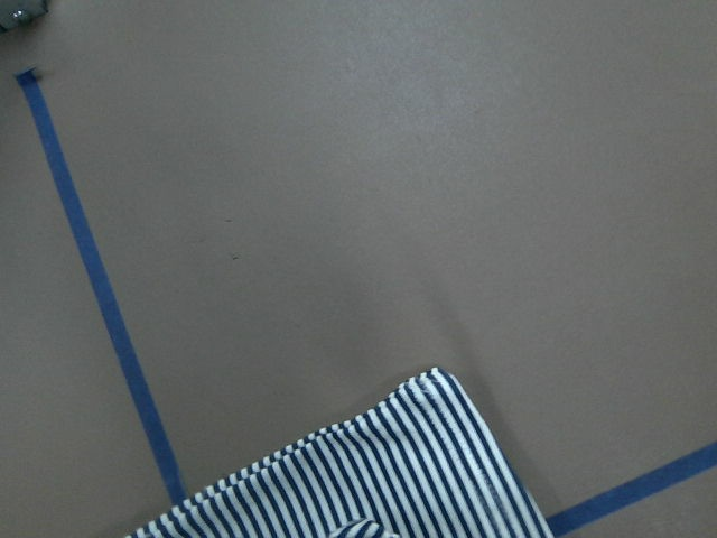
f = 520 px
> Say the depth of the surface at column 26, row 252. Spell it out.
Two hundred ninety-one millimetres.
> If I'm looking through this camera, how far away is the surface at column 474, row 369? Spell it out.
Two hundred sixty-one millimetres.
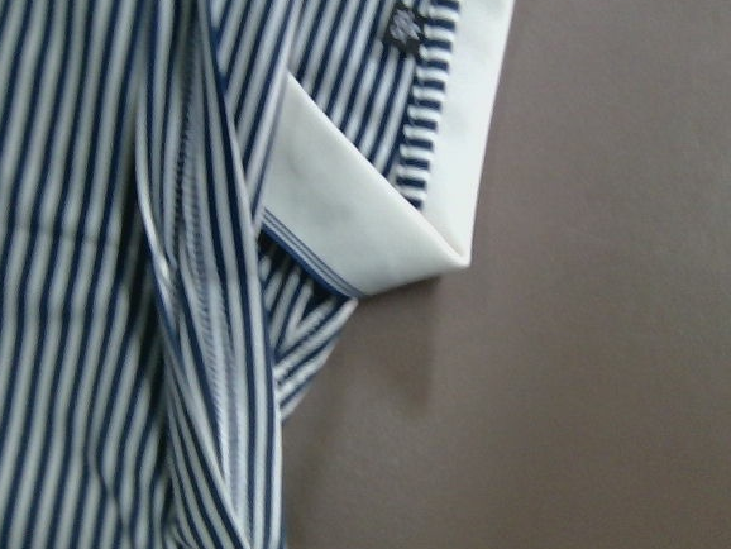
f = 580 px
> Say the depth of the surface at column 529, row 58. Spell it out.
Two hundred eleven millimetres.
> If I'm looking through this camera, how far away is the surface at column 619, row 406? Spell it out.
Two hundred thirty millimetres.
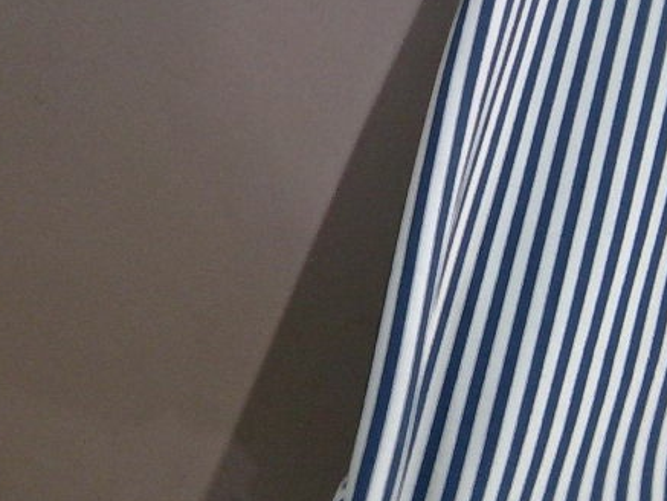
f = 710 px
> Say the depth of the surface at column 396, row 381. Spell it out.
One hundred sixty-seven millimetres.
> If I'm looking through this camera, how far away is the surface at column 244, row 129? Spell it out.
One hundred ninety-eight millimetres.
